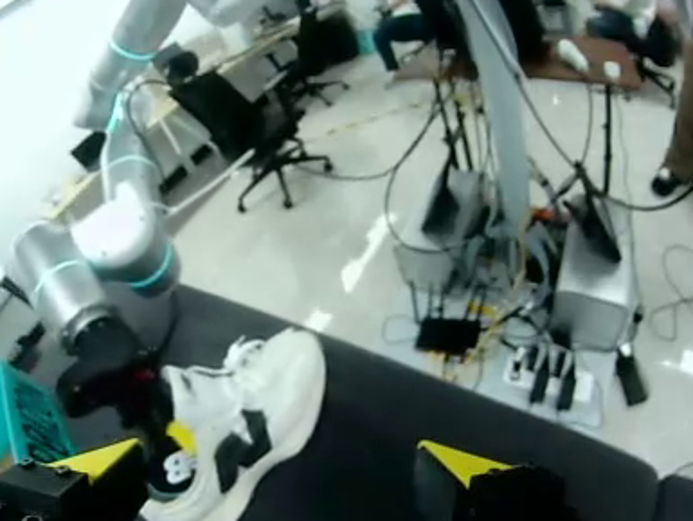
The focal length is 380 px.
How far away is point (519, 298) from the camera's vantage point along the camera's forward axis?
1106 mm

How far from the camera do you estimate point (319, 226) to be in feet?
6.615

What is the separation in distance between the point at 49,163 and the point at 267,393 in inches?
121.35

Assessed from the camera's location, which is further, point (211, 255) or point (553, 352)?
point (211, 255)

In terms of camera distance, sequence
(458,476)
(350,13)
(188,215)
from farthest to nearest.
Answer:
(350,13) > (188,215) > (458,476)

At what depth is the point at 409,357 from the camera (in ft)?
3.840

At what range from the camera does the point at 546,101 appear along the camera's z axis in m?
2.367

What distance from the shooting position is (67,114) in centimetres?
232.0

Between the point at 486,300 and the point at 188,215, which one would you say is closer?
the point at 486,300

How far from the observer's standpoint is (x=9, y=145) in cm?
196.8

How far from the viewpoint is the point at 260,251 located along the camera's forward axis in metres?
2.045

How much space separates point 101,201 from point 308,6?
2.481 m

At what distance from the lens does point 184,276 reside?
7.083 ft

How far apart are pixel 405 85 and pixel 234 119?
1808 mm

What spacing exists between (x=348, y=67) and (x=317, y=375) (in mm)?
4413

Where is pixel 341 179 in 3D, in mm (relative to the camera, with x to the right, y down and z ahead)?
(-24, -493, 2288)

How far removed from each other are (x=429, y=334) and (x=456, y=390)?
2.644ft

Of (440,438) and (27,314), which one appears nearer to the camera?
(440,438)

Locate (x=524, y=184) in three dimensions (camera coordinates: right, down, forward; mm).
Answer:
(496, -215, 958)

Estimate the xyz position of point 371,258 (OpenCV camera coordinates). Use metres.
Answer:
(0.113, -0.009, 1.703)

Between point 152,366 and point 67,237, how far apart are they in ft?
0.739

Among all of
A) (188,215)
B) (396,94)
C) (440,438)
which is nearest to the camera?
(440,438)

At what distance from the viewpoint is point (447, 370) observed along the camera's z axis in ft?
3.560
